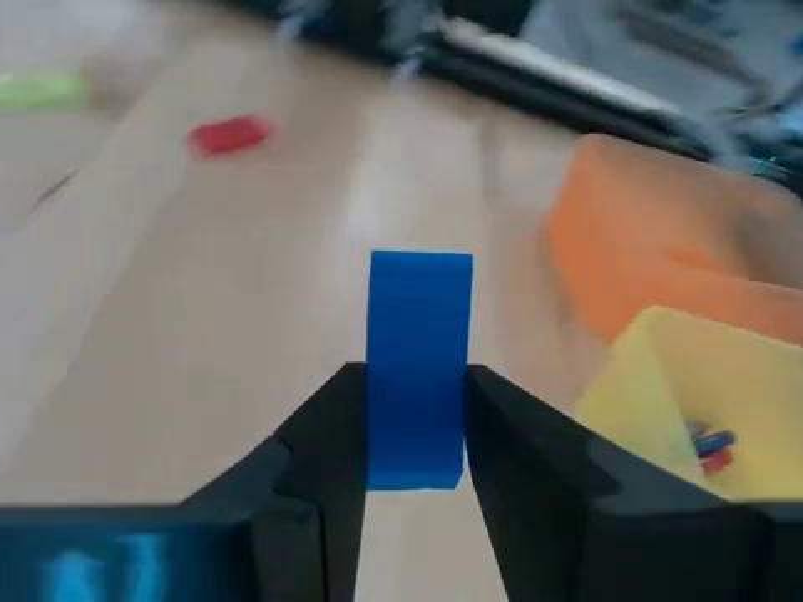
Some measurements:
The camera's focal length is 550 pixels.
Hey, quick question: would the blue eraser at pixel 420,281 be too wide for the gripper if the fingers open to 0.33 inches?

Yes

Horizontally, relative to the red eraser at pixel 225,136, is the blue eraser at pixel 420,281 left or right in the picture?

right

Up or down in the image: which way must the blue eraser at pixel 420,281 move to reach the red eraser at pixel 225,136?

up

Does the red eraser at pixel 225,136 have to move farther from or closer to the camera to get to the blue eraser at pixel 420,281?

closer

